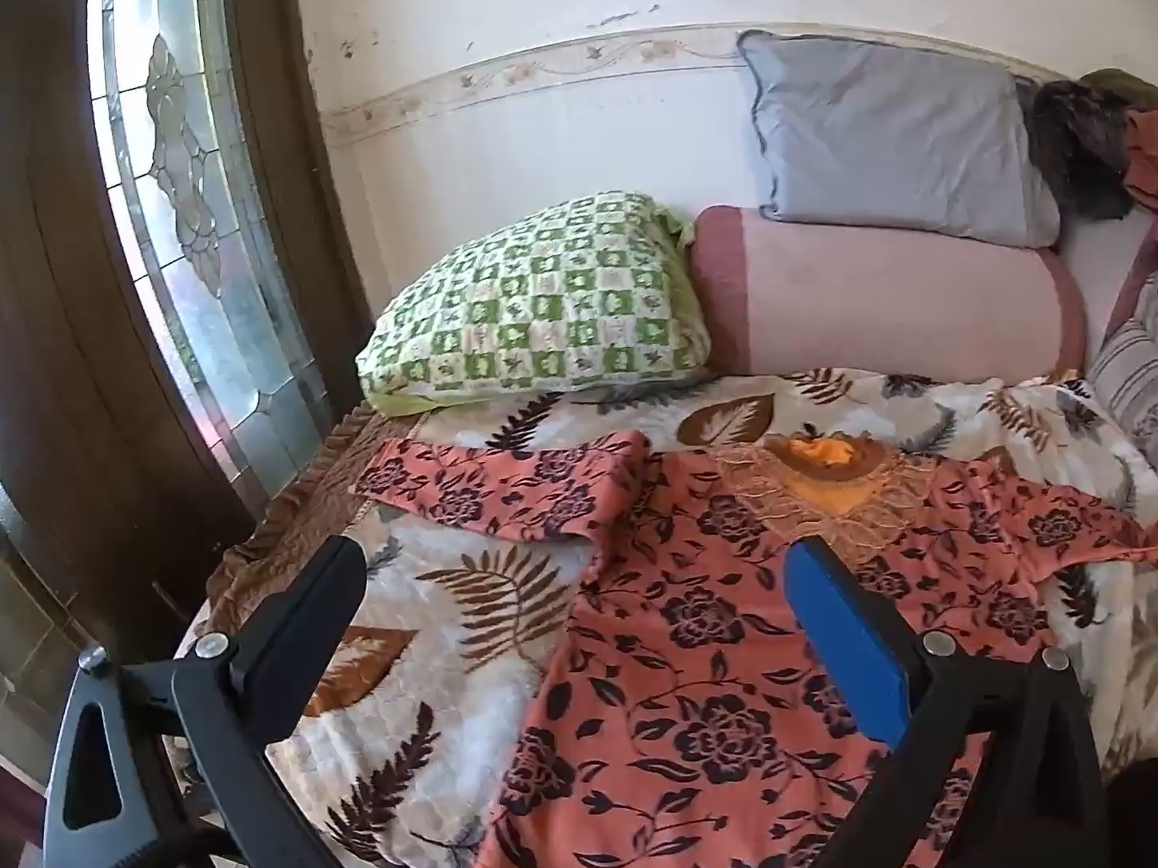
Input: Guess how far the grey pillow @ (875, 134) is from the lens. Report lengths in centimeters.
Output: Roughly 64.0 centimeters.
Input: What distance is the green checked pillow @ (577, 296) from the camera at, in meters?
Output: Roughly 0.667 meters.
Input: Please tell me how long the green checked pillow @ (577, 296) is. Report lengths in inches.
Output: Roughly 19.7 inches.
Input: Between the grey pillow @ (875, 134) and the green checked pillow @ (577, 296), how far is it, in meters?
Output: Roughly 0.607 meters.
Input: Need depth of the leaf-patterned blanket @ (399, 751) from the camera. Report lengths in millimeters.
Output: Roughly 302 millimeters.
